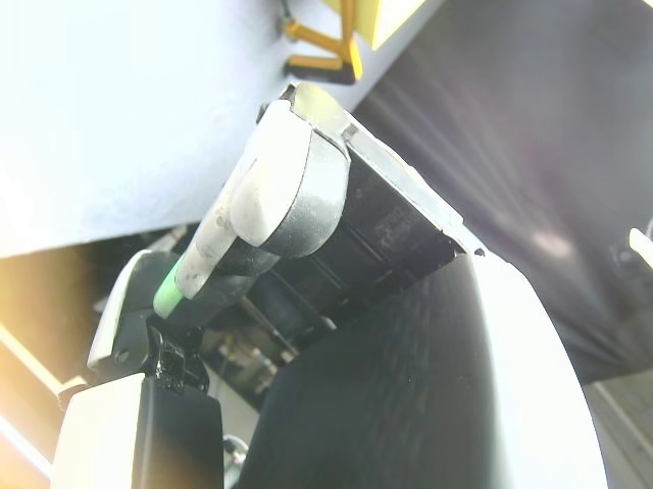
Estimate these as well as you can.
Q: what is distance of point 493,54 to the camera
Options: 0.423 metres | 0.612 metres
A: 0.612 metres
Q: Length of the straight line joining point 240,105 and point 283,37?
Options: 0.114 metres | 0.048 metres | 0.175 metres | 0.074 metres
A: 0.074 metres
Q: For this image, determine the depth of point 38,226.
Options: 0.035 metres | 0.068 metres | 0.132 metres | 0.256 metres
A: 0.256 metres
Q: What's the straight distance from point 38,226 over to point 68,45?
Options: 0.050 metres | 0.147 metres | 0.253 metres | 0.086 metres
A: 0.147 metres
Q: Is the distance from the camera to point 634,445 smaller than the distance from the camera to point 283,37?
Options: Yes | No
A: No
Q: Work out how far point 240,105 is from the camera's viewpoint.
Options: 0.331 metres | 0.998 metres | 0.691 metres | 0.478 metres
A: 0.331 metres
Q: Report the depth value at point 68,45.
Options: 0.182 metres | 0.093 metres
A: 0.182 metres
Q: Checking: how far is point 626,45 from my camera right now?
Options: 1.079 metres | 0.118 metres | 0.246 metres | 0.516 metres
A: 0.516 metres
